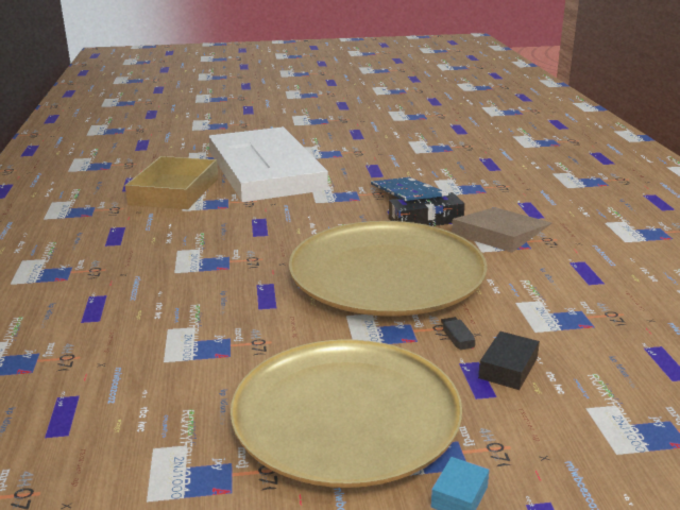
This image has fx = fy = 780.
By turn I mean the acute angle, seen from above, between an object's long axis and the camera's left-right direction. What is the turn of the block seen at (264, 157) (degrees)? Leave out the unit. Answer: 70
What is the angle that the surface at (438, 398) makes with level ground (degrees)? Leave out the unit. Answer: 19
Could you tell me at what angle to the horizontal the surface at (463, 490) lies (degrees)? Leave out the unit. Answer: 0
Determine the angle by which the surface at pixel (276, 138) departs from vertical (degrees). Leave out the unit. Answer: 90
